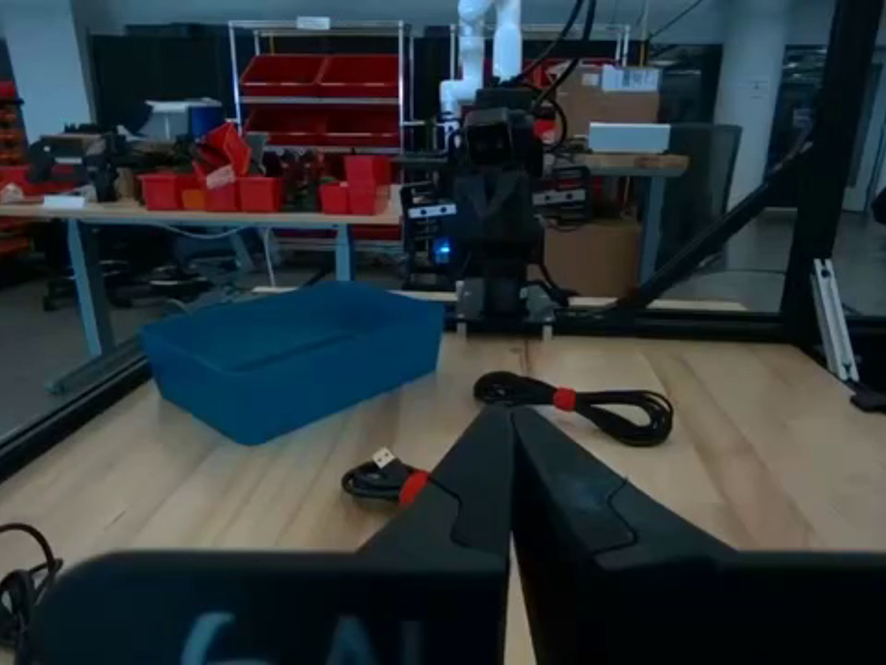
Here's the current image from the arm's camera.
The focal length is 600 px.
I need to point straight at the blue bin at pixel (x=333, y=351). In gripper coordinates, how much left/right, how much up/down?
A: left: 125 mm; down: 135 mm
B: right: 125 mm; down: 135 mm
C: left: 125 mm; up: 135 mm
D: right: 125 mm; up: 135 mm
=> A
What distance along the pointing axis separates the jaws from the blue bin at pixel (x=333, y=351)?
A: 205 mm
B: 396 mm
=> B
